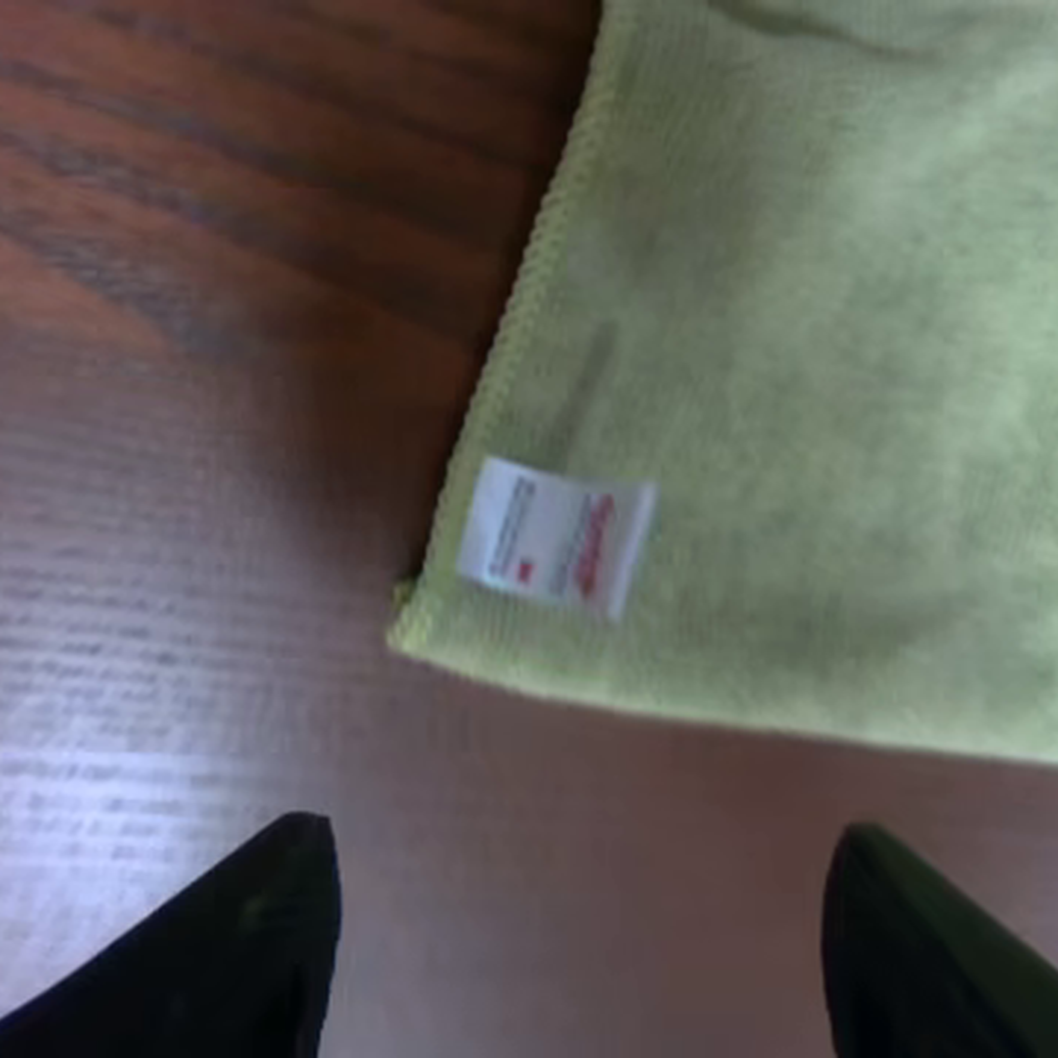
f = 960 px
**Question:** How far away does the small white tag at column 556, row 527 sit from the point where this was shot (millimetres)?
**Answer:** I'd estimate 171 millimetres.

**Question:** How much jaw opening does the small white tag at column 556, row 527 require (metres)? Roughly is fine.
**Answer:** Somewhere near 0.02 metres.

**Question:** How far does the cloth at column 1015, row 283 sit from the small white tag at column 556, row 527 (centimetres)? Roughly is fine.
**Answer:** It's about 10 centimetres.

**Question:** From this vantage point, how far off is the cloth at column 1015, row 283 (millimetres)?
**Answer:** Roughly 186 millimetres.

